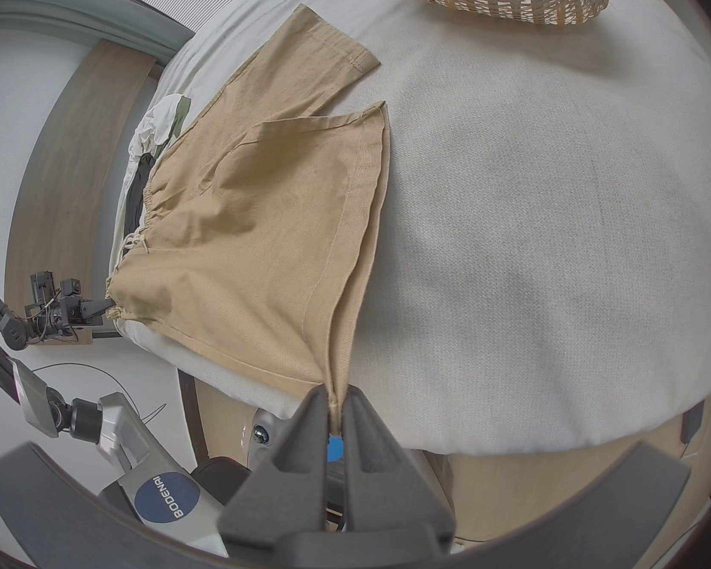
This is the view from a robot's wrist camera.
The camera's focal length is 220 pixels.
distance camera the surface at (359, 215)
Tell me briefly. Answer: Depth: 146 millimetres.
Of the surface at (180, 173) and the surface at (284, 103), which lies nearer to the camera? Answer in a sentence. Answer: Pretty sure it's the surface at (284, 103).
How much distance separates the camera from the surface at (363, 111)? Tell me briefly. Answer: Close to 165 millimetres.
Say the depth of the surface at (278, 203). Answer in a sentence. Answer: It's about 192 millimetres away.
Estimate the distance between the camera and the surface at (477, 265). Answer in a sentence. Answer: It's 137 millimetres away.
In this image, is the surface at (429, 422) over 320 millimetres away from the camera? Answer: Nope
Estimate the distance that separates the surface at (363, 111) and the surface at (278, 203). Tell me briefly. Answer: ~116 millimetres
